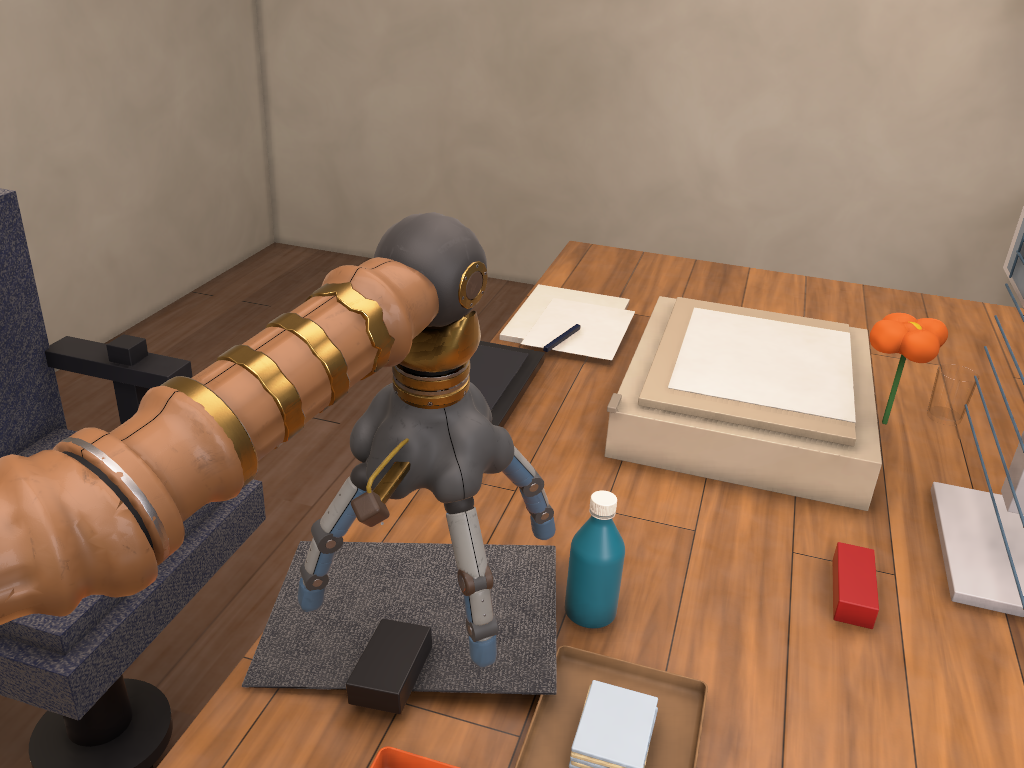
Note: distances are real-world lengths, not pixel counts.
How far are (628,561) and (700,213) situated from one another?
2.79m

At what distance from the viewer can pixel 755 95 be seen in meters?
3.52

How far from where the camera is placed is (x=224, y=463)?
1.569 ft

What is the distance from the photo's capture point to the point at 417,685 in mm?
1021

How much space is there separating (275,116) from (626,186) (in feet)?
5.51

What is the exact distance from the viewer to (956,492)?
1.42 meters

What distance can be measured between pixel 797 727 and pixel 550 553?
0.38m

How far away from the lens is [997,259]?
3525 millimetres

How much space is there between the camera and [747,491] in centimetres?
142.7

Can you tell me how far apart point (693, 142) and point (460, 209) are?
3.577 feet

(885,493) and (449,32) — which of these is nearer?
(885,493)

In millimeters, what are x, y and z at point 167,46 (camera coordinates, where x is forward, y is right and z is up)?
(3458, -1330, 1303)

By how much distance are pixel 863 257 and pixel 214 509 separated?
9.674 feet

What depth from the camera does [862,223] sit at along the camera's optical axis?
11.862 ft

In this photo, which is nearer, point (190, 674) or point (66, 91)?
point (190, 674)

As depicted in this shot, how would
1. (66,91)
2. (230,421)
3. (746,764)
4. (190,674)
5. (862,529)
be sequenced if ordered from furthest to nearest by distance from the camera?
(66,91), (190,674), (862,529), (746,764), (230,421)

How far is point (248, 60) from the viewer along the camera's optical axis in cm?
398.7

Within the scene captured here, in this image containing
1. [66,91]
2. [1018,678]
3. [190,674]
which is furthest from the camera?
[66,91]

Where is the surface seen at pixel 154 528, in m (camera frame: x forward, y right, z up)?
(0.444, -0.177, -0.072)

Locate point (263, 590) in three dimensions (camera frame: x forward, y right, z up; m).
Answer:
(2.268, -0.629, -0.523)

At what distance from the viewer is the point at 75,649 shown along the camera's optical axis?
131.4cm

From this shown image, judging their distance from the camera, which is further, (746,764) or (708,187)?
(708,187)

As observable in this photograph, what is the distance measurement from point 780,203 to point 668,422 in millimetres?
2534
